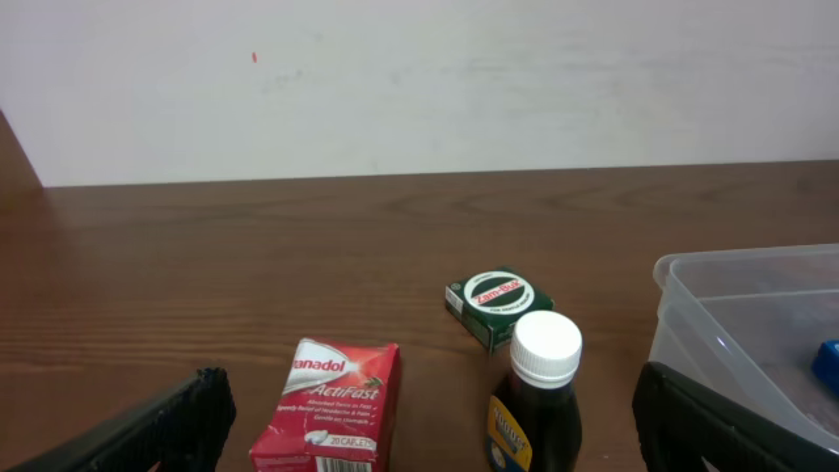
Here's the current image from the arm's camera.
The white cap is approximately 2.8 centimetres in width.
The distance of the small green box @ (493, 296) from the bottle @ (534, 428) is about 15.2 centimetres.
By my estimate, the small green box is 34.3 centimetres from the camera.
